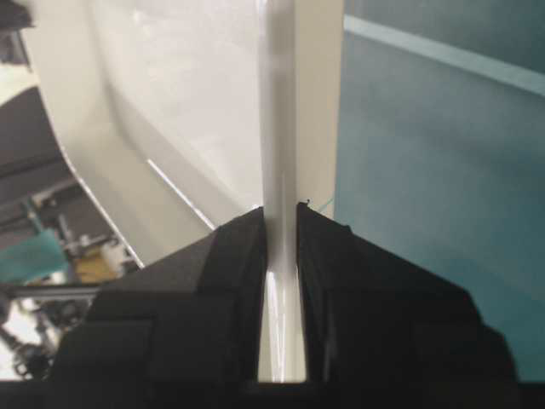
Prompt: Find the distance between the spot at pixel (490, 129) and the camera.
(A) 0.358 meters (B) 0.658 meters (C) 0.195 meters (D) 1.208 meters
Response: A

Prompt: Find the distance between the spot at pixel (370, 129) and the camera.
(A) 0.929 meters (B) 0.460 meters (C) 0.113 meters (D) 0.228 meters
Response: B

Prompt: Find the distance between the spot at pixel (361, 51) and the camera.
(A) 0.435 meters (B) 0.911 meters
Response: A

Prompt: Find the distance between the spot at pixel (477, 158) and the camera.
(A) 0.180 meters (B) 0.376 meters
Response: B

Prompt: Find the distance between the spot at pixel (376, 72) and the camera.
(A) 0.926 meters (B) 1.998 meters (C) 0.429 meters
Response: C

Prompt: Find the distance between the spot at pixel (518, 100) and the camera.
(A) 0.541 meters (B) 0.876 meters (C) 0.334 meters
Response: C

